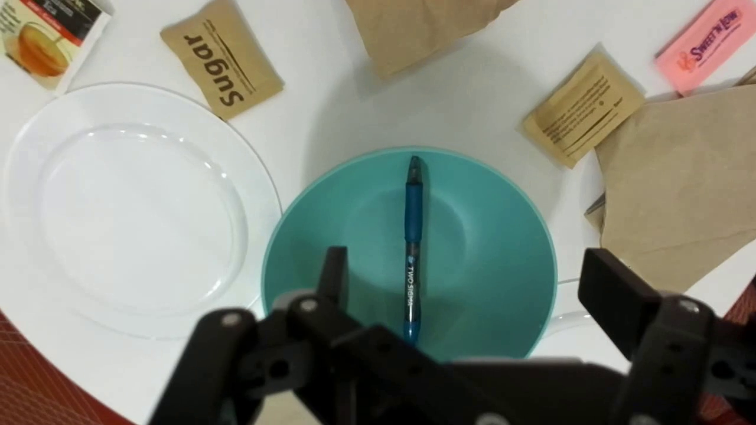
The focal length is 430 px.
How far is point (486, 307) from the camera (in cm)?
30.4
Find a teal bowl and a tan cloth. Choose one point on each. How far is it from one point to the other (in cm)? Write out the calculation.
Teal bowl: pixel (486, 249), depth ≈ 30.1 cm
Tan cloth: pixel (678, 154), depth ≈ 29.1 cm
Difference in the image plane ≈ 14.2 cm
Depth difference = 30.1 - 29.1 = 1.0 cm
Straight-line distance = √(difference in the image plane² + depth difference²) = √(14.2² + 1.0²) = 14.2 cm
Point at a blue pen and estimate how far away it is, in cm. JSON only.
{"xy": [413, 202], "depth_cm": 27.7}
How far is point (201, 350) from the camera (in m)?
0.096
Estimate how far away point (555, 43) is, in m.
0.269
